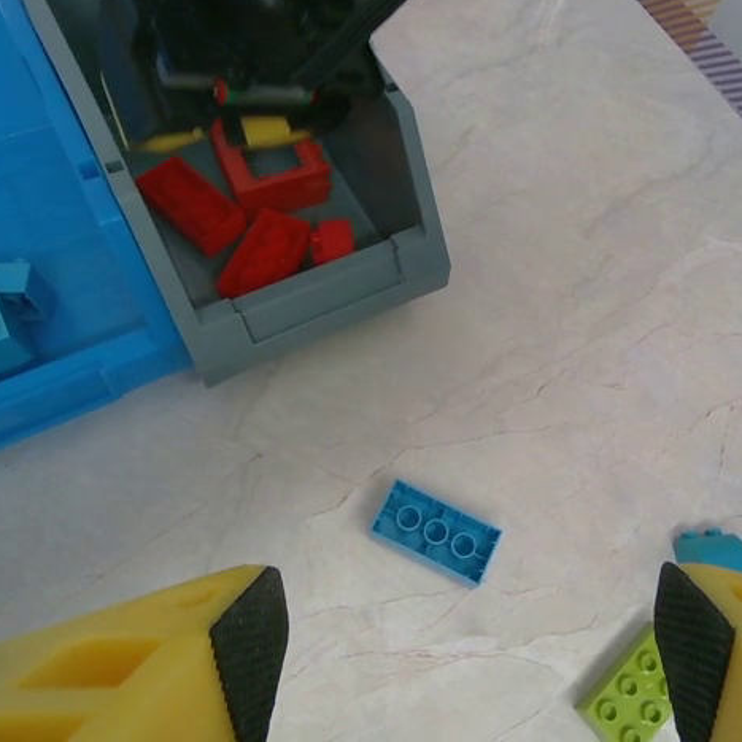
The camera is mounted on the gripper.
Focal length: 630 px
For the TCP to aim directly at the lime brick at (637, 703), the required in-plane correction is 8.5 cm to the right and 21.5 cm down.
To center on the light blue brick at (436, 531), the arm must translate left.
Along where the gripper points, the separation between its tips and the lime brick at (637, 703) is 13.4 cm.
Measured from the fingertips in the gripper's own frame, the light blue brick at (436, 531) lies 1.6 cm to the left, 15.3 cm down and 19.0 cm forward.
